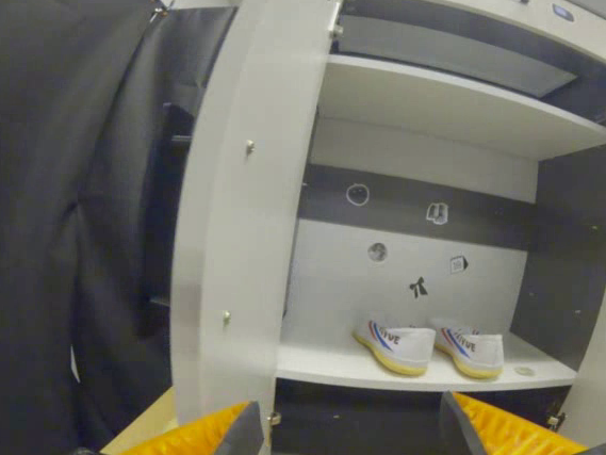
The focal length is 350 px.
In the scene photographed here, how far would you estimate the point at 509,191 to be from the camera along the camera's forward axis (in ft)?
2.144

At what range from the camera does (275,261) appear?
30.8 centimetres

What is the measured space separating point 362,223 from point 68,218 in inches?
31.25

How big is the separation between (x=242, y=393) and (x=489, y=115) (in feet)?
1.849

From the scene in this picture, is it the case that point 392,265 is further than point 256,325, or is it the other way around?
point 392,265

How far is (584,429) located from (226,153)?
0.642 meters

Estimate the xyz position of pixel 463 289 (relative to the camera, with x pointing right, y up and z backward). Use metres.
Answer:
(0.349, -0.154, -0.673)

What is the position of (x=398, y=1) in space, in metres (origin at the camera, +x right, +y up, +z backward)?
(0.134, 0.411, -0.412)

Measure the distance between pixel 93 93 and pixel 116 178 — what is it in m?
0.304

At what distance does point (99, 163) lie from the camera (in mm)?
862

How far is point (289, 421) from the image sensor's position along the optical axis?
549 mm

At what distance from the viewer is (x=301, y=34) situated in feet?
0.740

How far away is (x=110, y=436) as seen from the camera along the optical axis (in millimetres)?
806

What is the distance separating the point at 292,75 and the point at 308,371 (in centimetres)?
40.0

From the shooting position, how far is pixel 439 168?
66.4 cm

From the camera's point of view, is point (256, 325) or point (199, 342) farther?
point (256, 325)

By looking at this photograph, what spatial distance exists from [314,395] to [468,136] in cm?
69.8

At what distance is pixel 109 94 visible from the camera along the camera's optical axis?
2.722ft

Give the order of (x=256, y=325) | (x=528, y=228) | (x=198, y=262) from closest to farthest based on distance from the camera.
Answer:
(x=198, y=262) < (x=256, y=325) < (x=528, y=228)

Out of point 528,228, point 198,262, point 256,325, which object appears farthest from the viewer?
point 528,228

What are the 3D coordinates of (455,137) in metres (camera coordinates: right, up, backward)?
(0.314, 0.217, -0.640)

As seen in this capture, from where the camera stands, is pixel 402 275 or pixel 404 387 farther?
pixel 402 275

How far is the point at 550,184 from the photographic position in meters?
0.591
